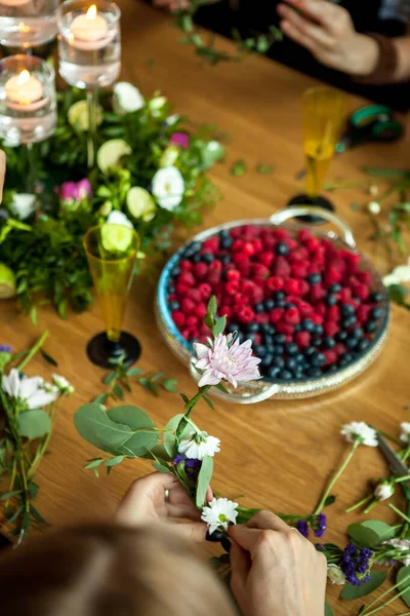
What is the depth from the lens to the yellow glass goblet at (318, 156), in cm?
143.7
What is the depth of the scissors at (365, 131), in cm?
169.7
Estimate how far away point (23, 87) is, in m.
1.238
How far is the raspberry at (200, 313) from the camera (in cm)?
122.9
